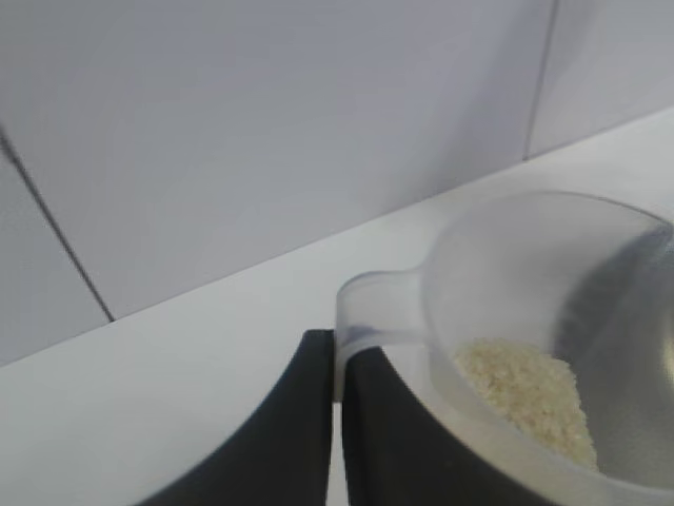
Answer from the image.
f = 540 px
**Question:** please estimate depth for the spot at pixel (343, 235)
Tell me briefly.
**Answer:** I'd say 0.476 metres.

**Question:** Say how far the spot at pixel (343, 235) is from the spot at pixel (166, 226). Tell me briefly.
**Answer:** ~0.150 metres

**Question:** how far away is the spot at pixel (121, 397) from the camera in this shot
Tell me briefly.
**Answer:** That's 0.377 metres.

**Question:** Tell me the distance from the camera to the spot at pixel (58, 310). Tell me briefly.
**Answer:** It's about 0.404 metres away.

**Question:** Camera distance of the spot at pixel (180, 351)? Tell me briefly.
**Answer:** About 0.401 metres.

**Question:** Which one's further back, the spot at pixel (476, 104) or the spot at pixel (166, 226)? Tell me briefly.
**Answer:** That's the spot at pixel (476, 104).

